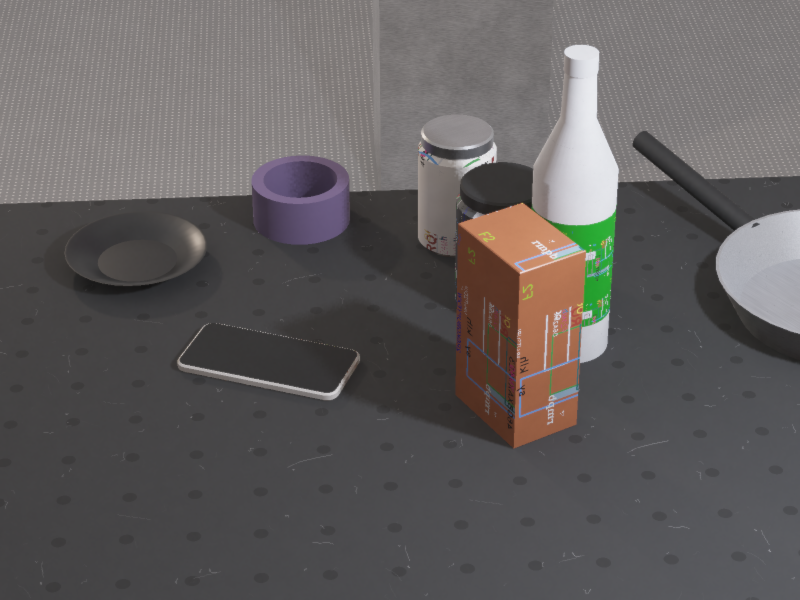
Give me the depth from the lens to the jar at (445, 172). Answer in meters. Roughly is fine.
2.0

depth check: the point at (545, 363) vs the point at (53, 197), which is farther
point at (53, 197)

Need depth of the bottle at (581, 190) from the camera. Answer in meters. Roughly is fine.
1.8

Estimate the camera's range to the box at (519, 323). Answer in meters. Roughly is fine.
1.7

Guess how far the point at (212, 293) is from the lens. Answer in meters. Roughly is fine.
2.0

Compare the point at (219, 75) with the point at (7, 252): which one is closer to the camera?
point at (7, 252)

